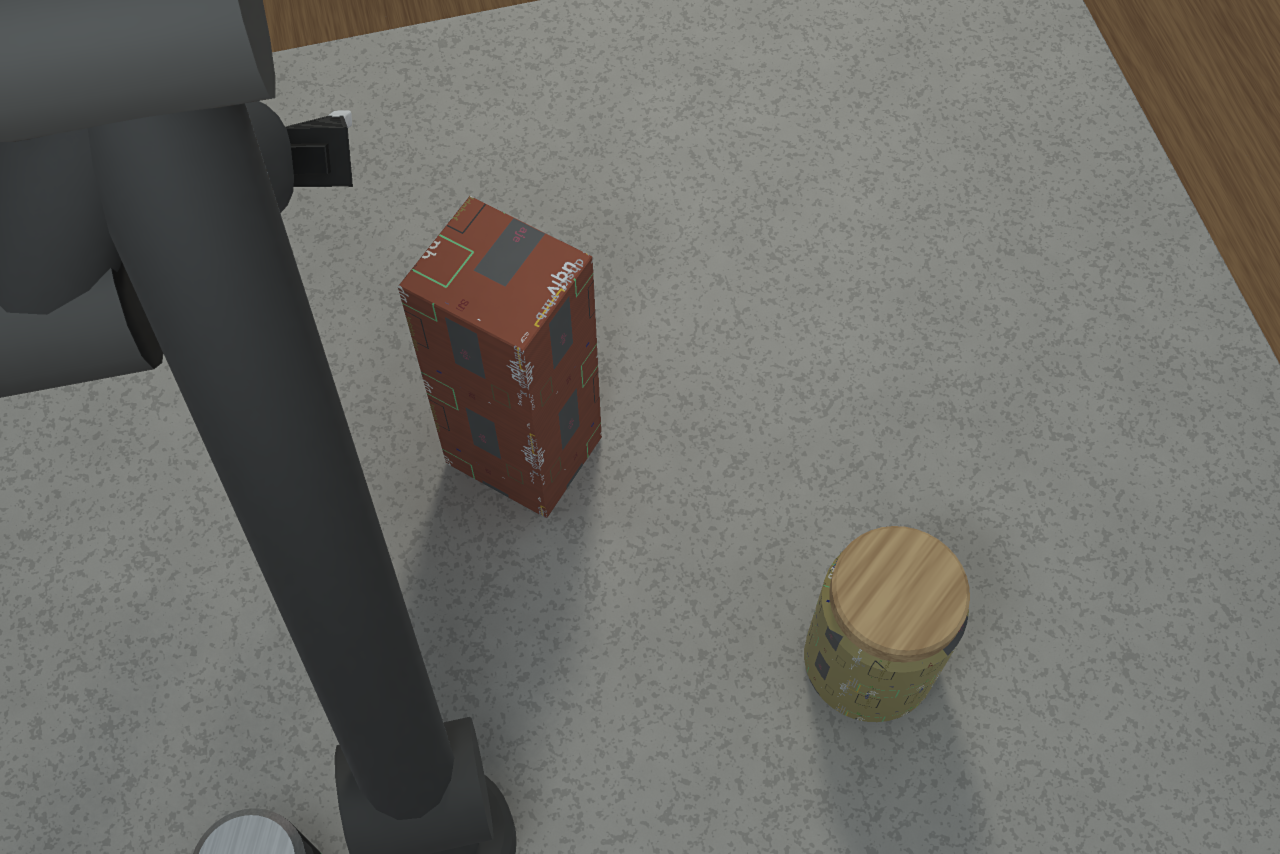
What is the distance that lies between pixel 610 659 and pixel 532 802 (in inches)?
3.66

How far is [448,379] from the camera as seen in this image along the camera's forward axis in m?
0.778

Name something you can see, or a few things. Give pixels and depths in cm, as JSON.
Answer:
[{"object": "jar", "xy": [886, 623], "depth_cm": 72.2}]

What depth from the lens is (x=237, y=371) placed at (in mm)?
410

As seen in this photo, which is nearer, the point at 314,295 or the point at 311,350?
the point at 311,350

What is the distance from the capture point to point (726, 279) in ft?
3.138

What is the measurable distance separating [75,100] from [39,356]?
4.22 inches

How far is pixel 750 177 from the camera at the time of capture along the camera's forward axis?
995 millimetres

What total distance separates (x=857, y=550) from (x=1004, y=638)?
0.511 feet

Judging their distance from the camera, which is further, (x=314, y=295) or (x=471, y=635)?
(x=314, y=295)

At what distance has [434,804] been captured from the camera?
0.645m

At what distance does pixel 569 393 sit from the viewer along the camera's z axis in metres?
0.797

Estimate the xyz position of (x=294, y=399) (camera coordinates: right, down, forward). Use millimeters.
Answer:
(-103, -8, 429)

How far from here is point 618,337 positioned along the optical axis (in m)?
0.936

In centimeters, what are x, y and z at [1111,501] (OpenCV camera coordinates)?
(29.0, 4.6, 88.2)

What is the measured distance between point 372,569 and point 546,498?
0.346m

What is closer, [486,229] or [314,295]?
[486,229]

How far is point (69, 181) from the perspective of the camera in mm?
358
